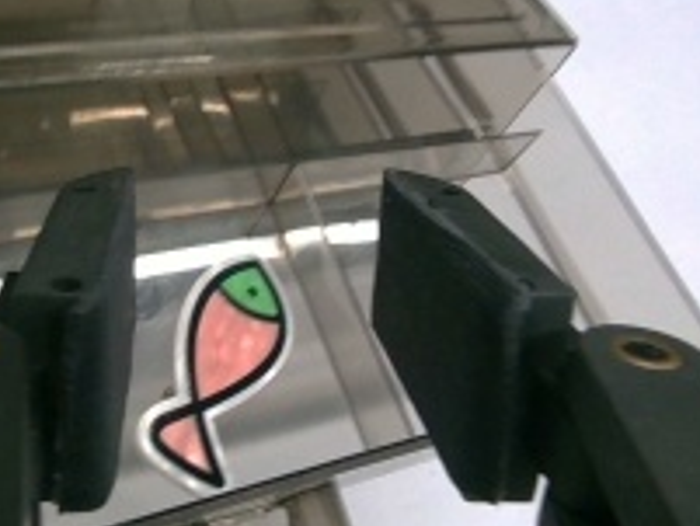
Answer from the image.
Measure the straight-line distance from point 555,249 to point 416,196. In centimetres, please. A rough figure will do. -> Looks like 12 cm.
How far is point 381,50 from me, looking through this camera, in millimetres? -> Around 172 mm.
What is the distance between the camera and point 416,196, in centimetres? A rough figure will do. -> Around 10 cm.
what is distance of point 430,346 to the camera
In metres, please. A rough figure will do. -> Roughly 0.10 m.
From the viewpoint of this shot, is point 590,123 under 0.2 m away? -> no
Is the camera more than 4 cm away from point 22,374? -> yes
